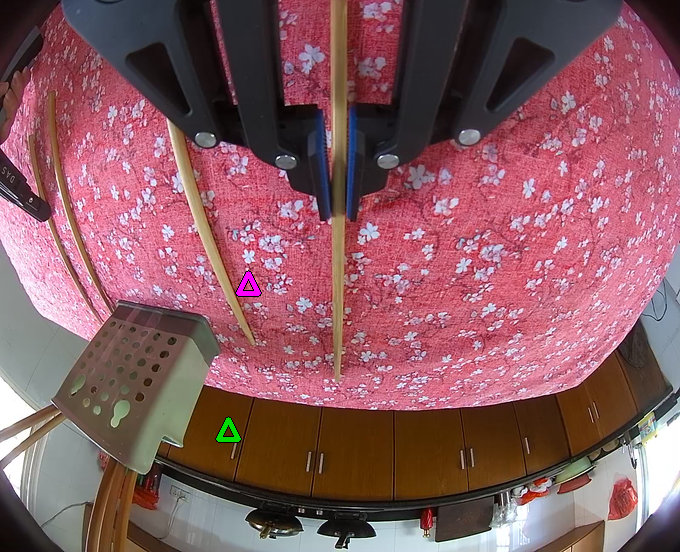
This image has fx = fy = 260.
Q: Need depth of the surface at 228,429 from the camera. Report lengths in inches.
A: 43.2 in
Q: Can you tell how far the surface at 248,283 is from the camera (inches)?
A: 6.6 in
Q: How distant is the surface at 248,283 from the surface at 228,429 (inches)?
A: 52.7 in
